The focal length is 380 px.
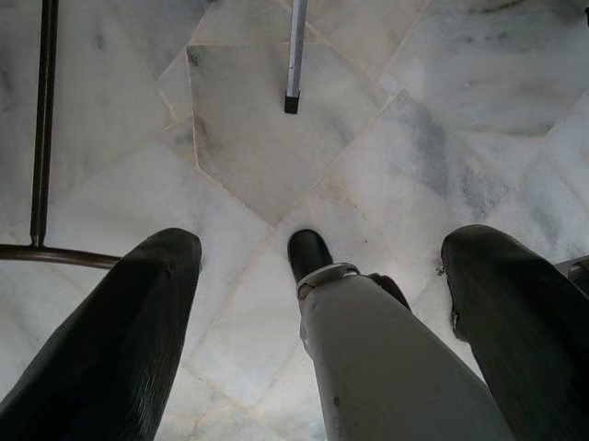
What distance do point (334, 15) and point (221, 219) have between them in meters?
0.386

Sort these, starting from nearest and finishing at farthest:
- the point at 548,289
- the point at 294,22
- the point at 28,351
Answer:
1. the point at 548,289
2. the point at 294,22
3. the point at 28,351

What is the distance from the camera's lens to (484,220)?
62.4 cm

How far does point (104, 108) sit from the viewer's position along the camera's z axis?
59.6 centimetres

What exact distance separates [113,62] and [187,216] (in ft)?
0.912

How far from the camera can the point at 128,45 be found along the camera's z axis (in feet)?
1.955

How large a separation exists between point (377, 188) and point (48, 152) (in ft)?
1.588

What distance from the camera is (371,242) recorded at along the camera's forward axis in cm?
61.6

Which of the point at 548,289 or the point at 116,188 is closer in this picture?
the point at 548,289

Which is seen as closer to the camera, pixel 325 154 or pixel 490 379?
pixel 490 379

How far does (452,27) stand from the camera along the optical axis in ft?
2.015

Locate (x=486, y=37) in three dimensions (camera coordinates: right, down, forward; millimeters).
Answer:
(314, -311, 616)

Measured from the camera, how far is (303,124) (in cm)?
60.9

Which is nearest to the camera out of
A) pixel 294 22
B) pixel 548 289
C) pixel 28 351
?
pixel 548 289

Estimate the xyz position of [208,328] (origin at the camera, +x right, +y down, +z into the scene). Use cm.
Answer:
(-15.0, 17.6, 60.6)

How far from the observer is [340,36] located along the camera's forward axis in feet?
1.995

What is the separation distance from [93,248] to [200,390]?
291mm

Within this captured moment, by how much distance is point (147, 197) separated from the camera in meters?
0.601

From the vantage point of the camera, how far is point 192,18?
23.58 inches

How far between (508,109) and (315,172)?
34.4cm

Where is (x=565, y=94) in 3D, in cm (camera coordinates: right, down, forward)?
(45.0, -21.7, 62.1)

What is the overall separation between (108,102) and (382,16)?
18.65 inches
